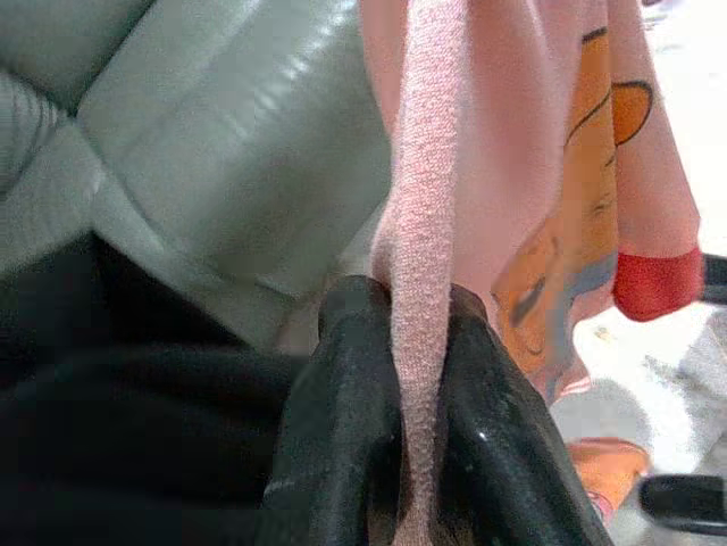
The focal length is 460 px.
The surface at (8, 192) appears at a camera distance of 81.2 centimeters.
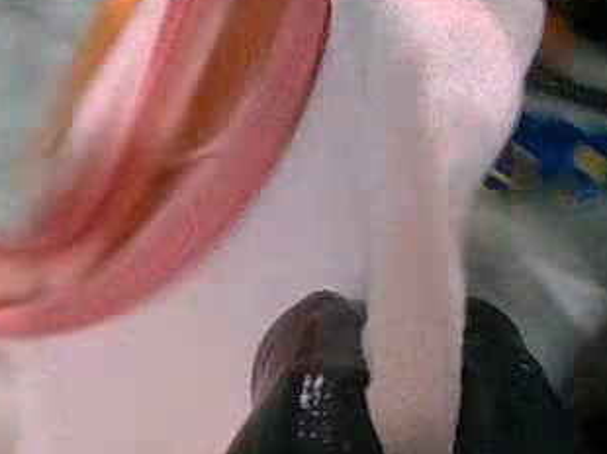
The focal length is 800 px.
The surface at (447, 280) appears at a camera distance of 7.0 centimeters.
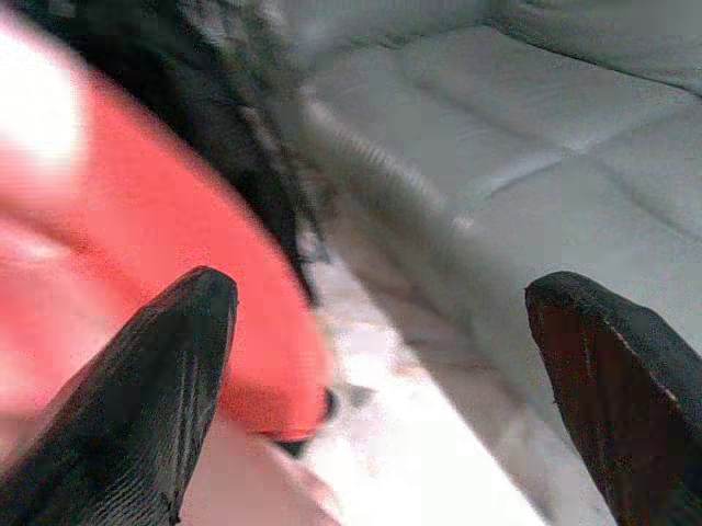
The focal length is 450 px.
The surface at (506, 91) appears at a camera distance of 77.8 centimeters.
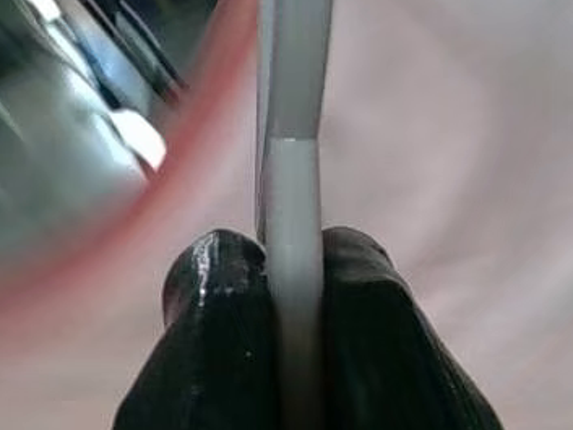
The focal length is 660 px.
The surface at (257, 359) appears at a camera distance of 6.5 centimeters.
